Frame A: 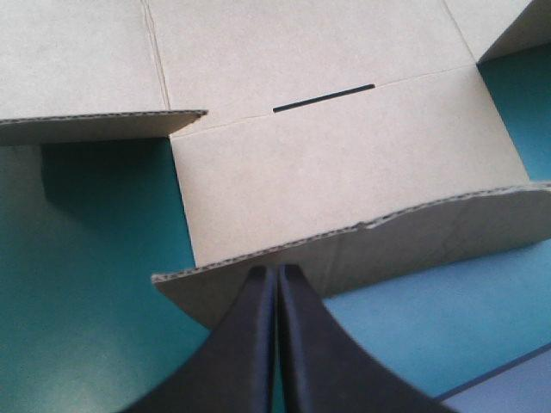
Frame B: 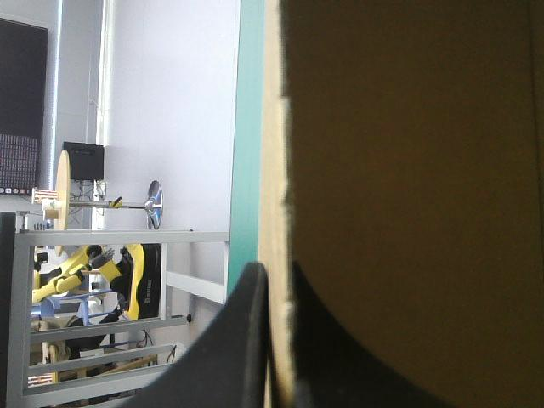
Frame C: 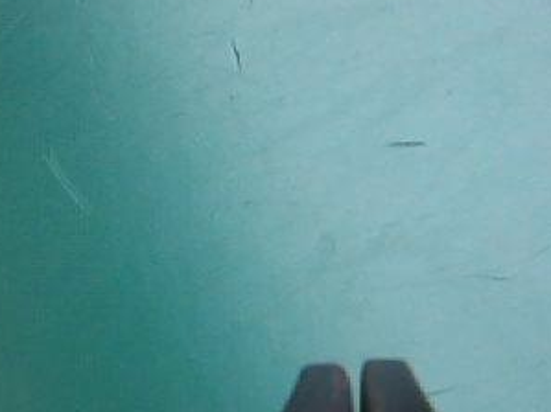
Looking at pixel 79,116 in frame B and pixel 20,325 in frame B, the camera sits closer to pixel 20,325 in frame B.
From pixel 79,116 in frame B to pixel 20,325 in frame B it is 299.5 centimeters.
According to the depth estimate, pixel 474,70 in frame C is 23.8 centimeters from the camera.
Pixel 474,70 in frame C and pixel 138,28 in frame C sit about 9.1 centimeters from each other.
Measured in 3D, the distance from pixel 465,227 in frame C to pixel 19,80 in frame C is 12.3 centimeters.
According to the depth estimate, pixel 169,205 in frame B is 311.6 centimeters from the camera.
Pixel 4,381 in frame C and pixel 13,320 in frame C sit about 1.4 centimeters from each other.
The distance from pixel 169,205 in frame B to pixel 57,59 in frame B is 203.6 centimeters.
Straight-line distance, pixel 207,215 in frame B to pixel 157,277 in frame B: 74.2 centimeters.
